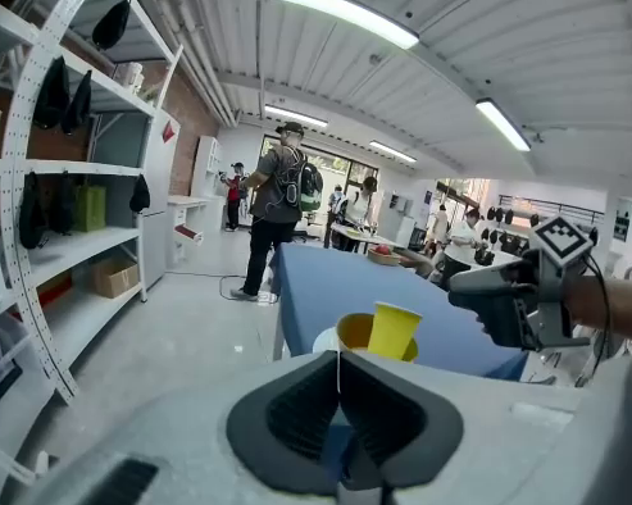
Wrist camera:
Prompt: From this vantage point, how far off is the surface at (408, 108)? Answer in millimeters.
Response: Looks like 2518 millimeters.

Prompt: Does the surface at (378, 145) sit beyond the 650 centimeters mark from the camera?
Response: no

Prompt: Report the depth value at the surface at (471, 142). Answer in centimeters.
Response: It's roughly 268.9 centimeters from the lens.

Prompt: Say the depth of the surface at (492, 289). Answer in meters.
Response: Somewhere near 0.163 meters.

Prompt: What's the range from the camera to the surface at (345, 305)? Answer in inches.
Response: Looks like 17.2 inches.

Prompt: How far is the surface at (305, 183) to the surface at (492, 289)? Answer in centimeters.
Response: About 154.6 centimeters, straight-line.

